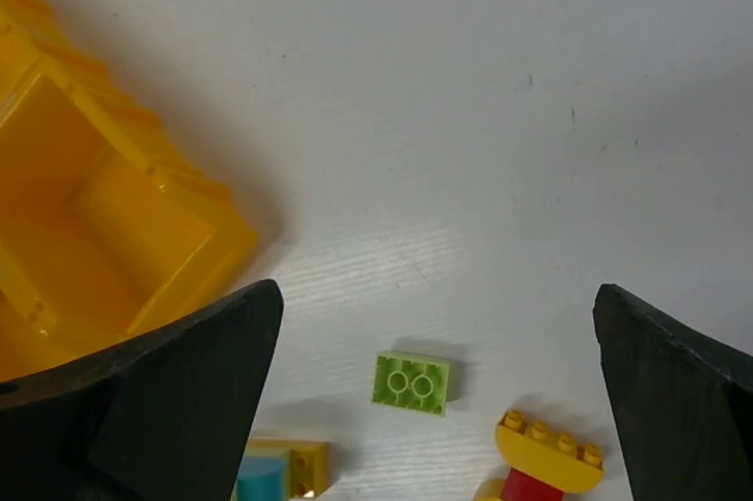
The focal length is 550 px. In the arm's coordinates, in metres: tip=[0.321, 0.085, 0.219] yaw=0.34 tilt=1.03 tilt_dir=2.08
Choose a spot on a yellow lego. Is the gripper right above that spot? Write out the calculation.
Yellow lego: pixel (305, 482)
Spot straight below the gripper: (536, 300)
Gap right in the image: about -0.142 m
Gap up in the image: about -0.114 m
Image right, in the arm's axes = (cos(yaw), sin(yaw)) = (cos(0.34), sin(0.34)) = (0.943, 0.333)
Image up, in the arm's axes = (-sin(yaw), cos(yaw)) = (-0.333, 0.943)
Move = gap right * image right + gap up * image up = -0.142 * (0.943, 0.333) + (-0.114) * (-0.333, 0.943) = (-0.096, -0.155) m
Goal = tip + move = (0.321, 0.085) + (-0.096, -0.155) = (0.225, -0.070) m
Distance to move = sqrt((-0.096)^2 + (-0.155)^2) = 0.182 m
Lined up (within 0.02 m)? 0.182 >= 0.02, so no
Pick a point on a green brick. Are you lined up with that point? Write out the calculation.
Green brick: pixel (410, 381)
Spot straight below the gripper: (536, 300)
Gap right in the image: about -0.076 m
Gap up in the image: about -0.050 m
Image right, in the arm's axes = (cos(yaw), sin(yaw)) = (cos(0.34), sin(0.34)) = (0.943, 0.333)
Image up, in the arm's axes = (-sin(yaw), cos(yaw)) = (-0.333, 0.943)
Move = gap right * image right + gap up * image up = -0.076 * (0.943, 0.333) + (-0.050) * (-0.333, 0.943) = (-0.055, -0.072) m
Goal = tip + move = (0.321, 0.085) + (-0.055, -0.072) = (0.266, 0.013) m
Distance to move = sqrt((-0.055)^2 + (-0.072)^2) = 0.091 m
Lined up (within 0.02 m)? 0.091 >= 0.02, so no
